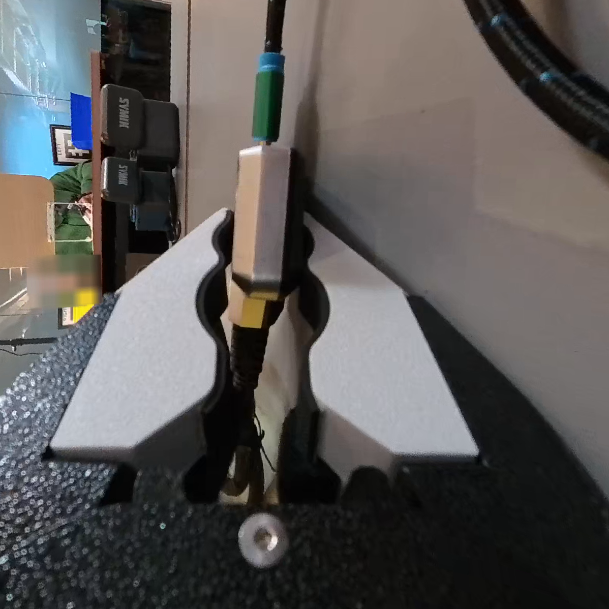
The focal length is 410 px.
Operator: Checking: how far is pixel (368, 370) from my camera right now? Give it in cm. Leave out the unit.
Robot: 8.1
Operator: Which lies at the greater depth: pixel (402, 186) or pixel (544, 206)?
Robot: pixel (402, 186)
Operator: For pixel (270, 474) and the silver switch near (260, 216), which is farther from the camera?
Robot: pixel (270, 474)
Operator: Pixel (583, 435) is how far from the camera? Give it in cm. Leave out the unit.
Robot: 7.3
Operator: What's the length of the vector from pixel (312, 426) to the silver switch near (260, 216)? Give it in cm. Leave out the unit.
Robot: 5.0
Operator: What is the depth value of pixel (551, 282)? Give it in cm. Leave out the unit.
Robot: 7.5
